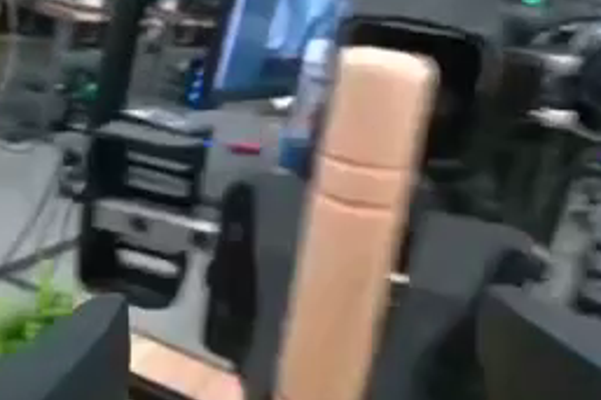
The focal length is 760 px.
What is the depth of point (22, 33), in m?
4.832
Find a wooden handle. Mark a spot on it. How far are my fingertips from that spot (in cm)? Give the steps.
Where the fingertips would meet: pixel (298, 315), depth ≈ 11.0 cm
Wooden handle: pixel (387, 80), depth ≈ 12.8 cm
Ahead = object depth − fingertip depth = 12.8 − 11.0 = 1.8 cm
Right of the fingertips ≈ 1.7 cm
Down from the fingertips ≈ -3.6 cm
Straight-line distance = √(ahead² + right² + down²) = √(1.8² + 1.7² + (-3.6)²) = 4.4 cm
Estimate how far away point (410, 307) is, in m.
0.178
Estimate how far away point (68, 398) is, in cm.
7.8
